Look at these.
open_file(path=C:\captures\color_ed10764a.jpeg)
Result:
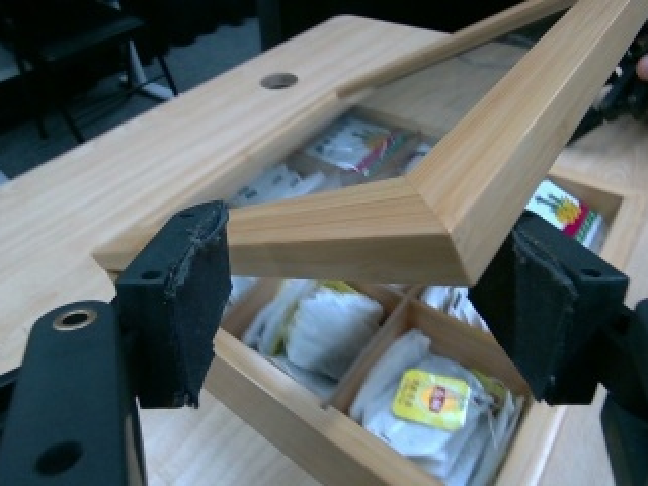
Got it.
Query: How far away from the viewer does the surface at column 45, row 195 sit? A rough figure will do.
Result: I'd estimate 42cm.
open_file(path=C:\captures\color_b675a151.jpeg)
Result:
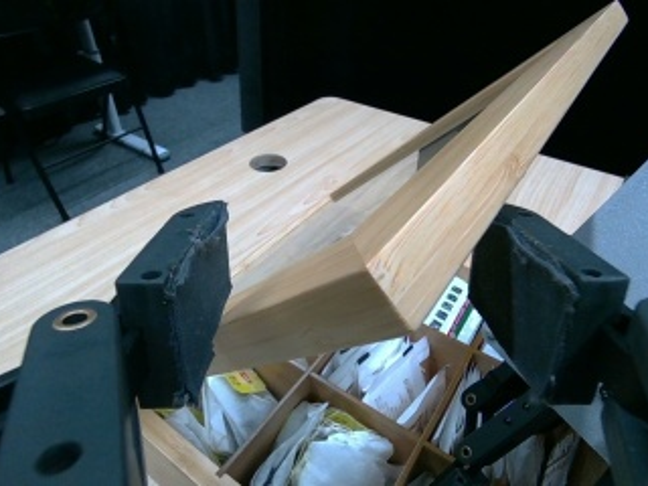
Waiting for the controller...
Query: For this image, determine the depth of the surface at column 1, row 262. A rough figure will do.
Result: Roughly 42cm from the viewpoint.
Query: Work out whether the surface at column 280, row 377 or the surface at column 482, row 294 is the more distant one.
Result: The surface at column 280, row 377 is the farther one.
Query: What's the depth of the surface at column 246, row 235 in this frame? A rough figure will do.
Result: Roughly 46cm from the viewpoint.
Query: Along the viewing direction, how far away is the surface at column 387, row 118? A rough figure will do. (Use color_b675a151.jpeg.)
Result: Close to 71cm.
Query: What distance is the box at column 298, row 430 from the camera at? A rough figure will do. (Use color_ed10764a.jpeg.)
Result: Looks like 19cm.
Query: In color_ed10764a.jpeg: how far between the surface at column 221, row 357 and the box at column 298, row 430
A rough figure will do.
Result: 5cm
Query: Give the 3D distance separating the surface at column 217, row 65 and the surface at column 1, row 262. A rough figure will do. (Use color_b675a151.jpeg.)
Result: Around 261cm, point to point.
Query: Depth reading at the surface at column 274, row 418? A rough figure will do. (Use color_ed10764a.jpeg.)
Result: 21cm, roughly.
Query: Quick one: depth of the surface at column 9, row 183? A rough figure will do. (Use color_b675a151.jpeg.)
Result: Depth: 176cm.
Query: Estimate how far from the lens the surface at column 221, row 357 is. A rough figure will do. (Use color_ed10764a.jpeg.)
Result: About 20cm from the camera.
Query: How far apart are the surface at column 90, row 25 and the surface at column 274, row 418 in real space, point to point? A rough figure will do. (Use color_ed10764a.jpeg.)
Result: My estimate is 179cm.
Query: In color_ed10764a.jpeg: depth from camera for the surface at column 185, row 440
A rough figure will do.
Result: Close to 25cm.
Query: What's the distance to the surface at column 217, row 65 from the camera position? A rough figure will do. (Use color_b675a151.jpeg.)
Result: I'd say 275cm.
